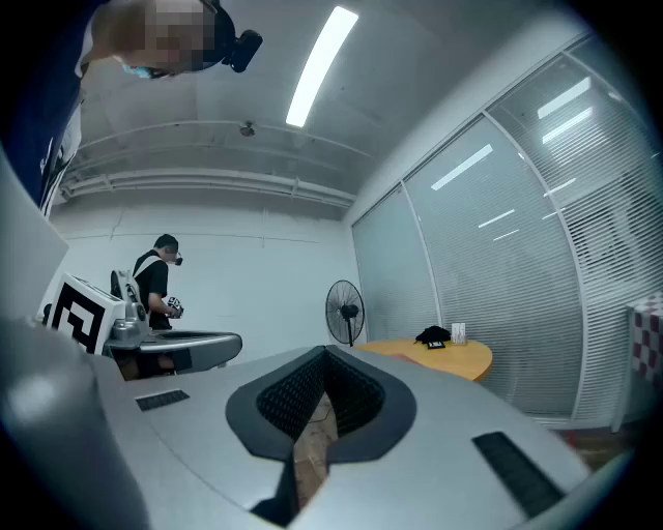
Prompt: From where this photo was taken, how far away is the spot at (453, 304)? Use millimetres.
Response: 1044 millimetres

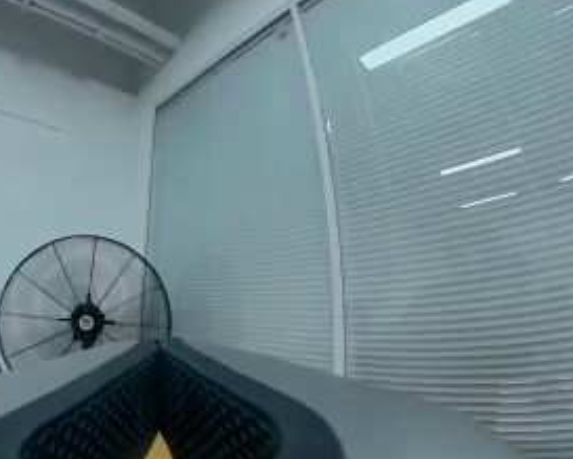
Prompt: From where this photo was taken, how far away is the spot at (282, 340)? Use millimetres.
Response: 1036 millimetres

